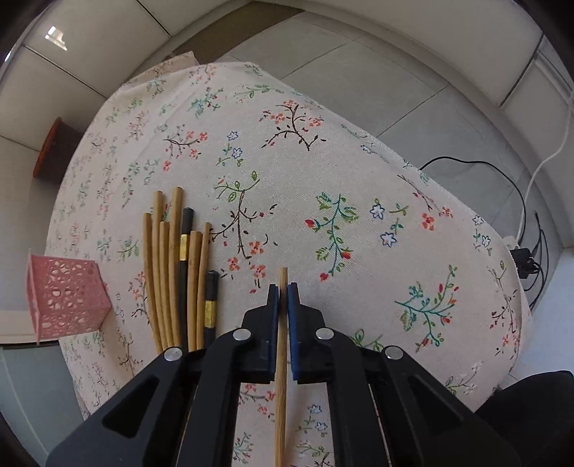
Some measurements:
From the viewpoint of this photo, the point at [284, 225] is 142 mm away.
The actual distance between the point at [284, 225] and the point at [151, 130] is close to 198 mm.
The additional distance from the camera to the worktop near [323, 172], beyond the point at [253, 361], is 74 mm.
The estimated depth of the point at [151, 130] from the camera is 199 mm.
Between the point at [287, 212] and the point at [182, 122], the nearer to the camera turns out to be the point at [287, 212].
